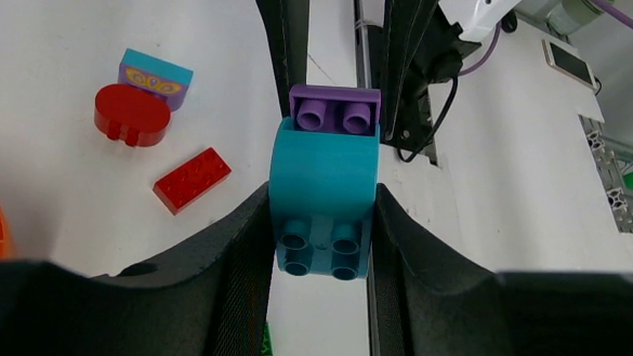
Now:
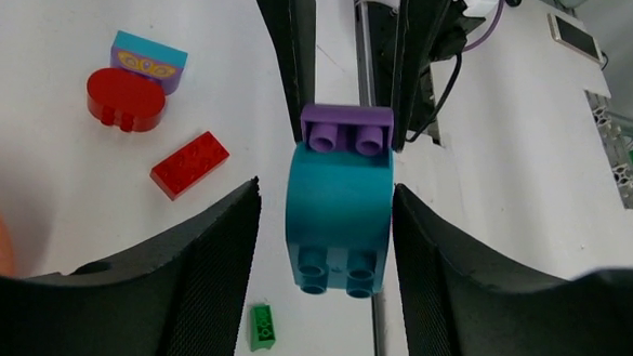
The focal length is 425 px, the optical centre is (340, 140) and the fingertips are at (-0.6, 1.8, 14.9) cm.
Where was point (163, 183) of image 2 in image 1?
[166, 197]
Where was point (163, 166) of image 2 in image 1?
[166, 180]
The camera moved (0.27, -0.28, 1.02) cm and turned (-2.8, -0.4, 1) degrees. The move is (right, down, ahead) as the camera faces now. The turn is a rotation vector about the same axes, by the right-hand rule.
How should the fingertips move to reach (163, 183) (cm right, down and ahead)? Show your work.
Match in image 1: (166, 197)
Lens distortion: small
Without the rotation = (166, 197) rotated by (2.8, 0.4, -1) degrees = (171, 179)
Shift in x = 171 − 163 = 8 px, too small to triangulate
Depth by eye ≈ 36.3 cm
Right of the camera = (x − centre x) × depth ÷ focal length = (163 − 340) × 36.3 ÷ 425 = -15.1 cm
Down from the camera = (y − centre y) × depth ÷ focal length = (183 − 140) × 36.3 ÷ 425 = 3.7 cm
From the fingertips = (right, down, depth) − fingertips = (-15.1, 3.7, 36.3) − (-0.6, 1.8, 14.9) = (-14.5, 1.9, 21.4) cm
If I closed now, would that point be between the fingertips? no
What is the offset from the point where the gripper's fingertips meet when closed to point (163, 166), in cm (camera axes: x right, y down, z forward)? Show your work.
Match in image 1: (166, 180)
Lens distortion: small
Without the rotation = (166, 180) rotated by (2.8, 0.4, -1) degrees = (171, 162)
Shift in x = 171 − 163 = 8 px, too small to triangulate
Depth by eye ≈ 36.6 cm
Right of the camera = (x − centre x) × depth ÷ focal length = (163 − 340) × 36.6 ÷ 425 = -15.2 cm
Down from the camera = (y − centre y) × depth ÷ focal length = (166 − 140) × 36.6 ÷ 425 = 2.2 cm
From the fingertips = (right, down, depth) − fingertips = (-15.2, 2.2, 36.6) − (-0.6, 1.8, 14.9) = (-14.6, 0.4, 21.7) cm
If I closed now, would that point be between the fingertips? no
